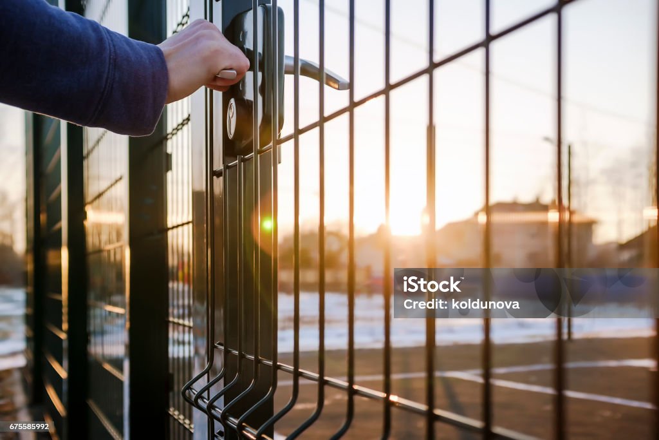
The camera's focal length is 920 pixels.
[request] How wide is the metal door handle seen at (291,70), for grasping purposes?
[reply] 1.7 cm
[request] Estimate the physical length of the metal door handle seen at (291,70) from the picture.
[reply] 13.0 cm
